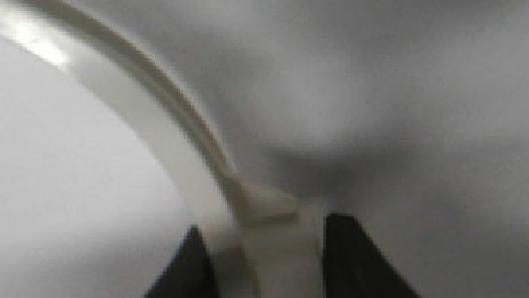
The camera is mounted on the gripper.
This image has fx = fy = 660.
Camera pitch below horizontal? Approximately 77°.
